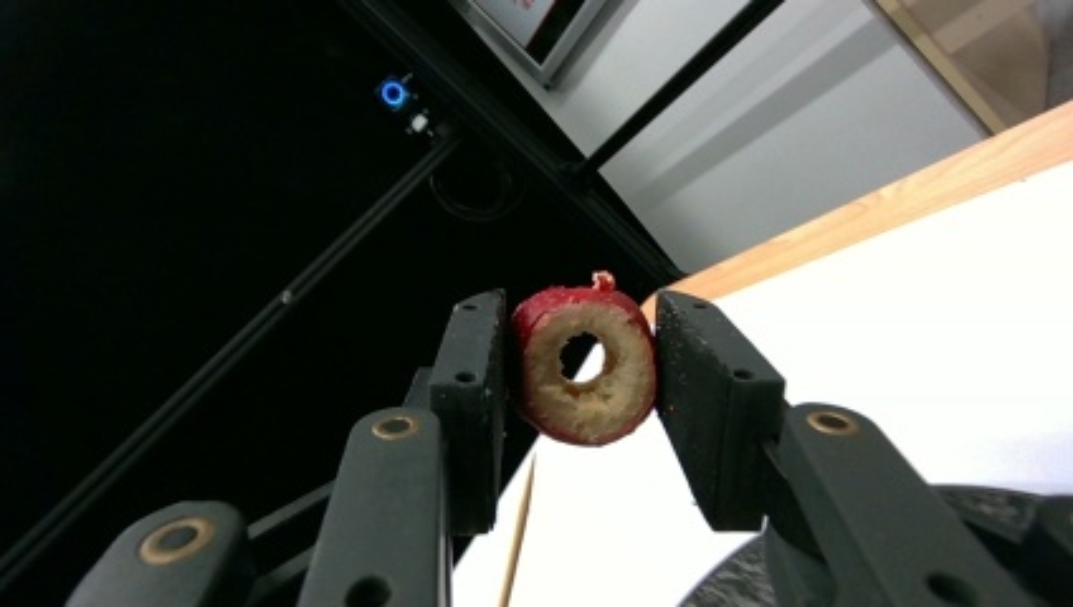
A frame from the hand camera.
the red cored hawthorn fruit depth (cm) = 11.0
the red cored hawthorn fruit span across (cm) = 2.6
